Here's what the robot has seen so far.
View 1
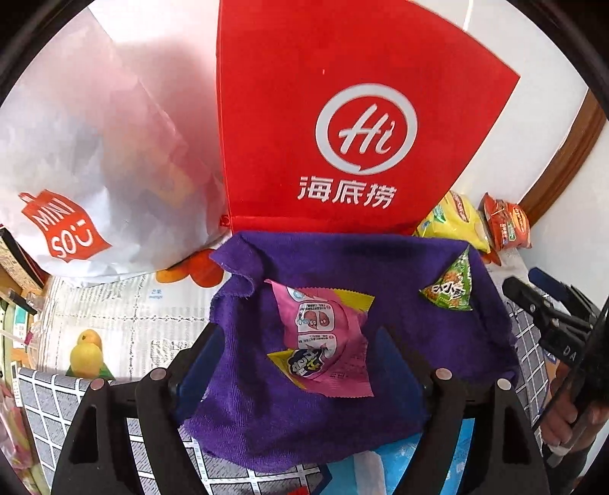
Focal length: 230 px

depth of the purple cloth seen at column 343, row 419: 16 cm
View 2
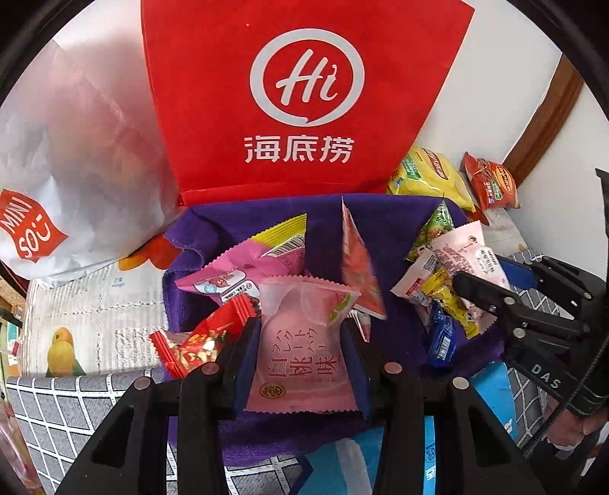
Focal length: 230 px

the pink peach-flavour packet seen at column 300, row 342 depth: 10 cm
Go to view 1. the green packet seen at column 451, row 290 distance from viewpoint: 23 cm
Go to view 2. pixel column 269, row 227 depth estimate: 23 cm
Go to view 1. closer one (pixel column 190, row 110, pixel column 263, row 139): pixel column 263, row 139
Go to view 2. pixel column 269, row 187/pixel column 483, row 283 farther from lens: pixel column 269, row 187
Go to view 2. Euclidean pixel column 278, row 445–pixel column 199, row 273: 12 cm
